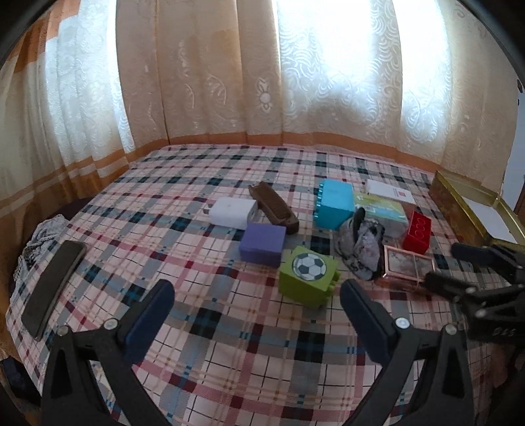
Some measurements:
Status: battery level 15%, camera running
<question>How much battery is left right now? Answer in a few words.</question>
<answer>15% battery left</answer>
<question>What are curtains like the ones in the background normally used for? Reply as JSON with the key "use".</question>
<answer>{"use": "covering windows for privacy and to control light"}</answer>
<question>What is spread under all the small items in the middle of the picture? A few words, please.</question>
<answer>A plaid tablecloth</answer>
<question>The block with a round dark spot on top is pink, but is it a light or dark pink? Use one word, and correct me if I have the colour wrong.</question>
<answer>Green</answer>
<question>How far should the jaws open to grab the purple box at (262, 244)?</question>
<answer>1.6 inches.</answer>
